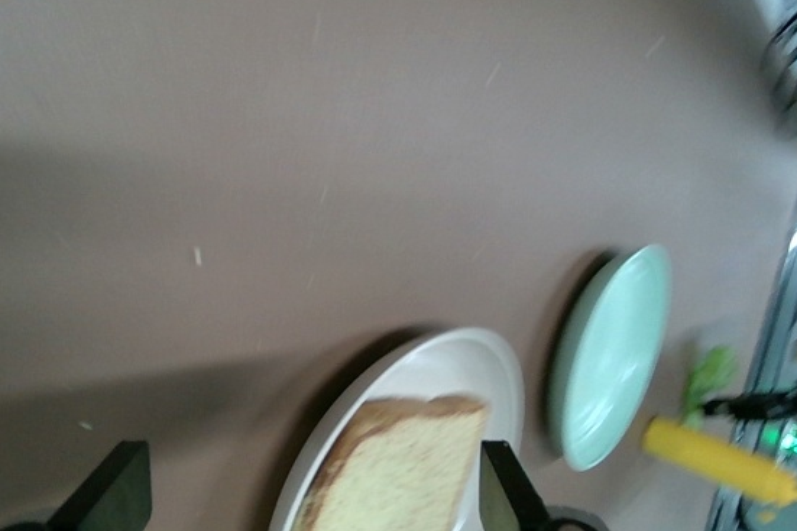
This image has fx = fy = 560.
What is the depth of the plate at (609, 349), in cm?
47.4
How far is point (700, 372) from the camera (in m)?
0.832
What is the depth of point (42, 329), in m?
0.172
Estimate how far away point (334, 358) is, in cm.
26.9
